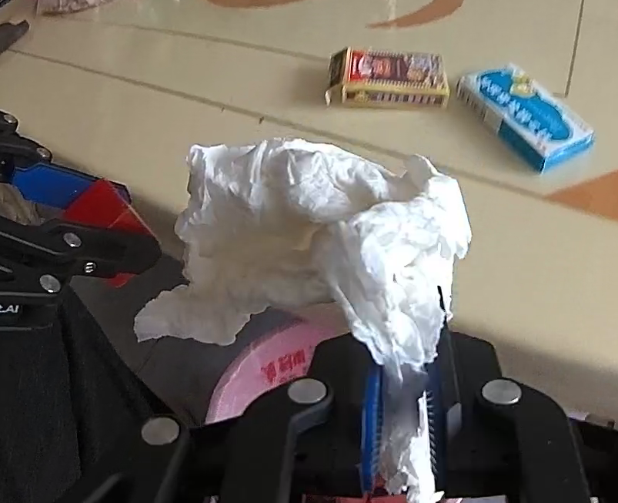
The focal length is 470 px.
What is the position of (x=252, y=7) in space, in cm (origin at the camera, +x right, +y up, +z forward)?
(-8.2, 29.9, 53.6)

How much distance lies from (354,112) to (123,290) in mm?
672

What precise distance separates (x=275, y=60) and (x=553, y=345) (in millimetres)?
367

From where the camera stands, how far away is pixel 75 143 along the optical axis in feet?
1.34

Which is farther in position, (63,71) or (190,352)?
(190,352)

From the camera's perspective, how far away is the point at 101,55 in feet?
1.69

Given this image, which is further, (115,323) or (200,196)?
(115,323)

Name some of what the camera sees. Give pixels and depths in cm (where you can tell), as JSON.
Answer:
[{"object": "red box", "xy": [106, 202], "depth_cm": 18.8}, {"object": "crumpled white tissue", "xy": [318, 217]}]

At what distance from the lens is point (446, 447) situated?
71 mm

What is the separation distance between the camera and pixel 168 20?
544 millimetres

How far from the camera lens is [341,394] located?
0.276 feet

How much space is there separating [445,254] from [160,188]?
29.6cm

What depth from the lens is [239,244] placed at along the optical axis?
0.424 feet

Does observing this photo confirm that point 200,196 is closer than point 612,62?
Yes

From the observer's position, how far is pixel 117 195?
0.620 ft

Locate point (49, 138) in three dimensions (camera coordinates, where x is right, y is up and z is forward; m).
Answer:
(-0.272, 0.102, 0.425)

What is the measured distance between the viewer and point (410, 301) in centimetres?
10.2

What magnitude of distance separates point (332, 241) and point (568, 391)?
22.7 centimetres
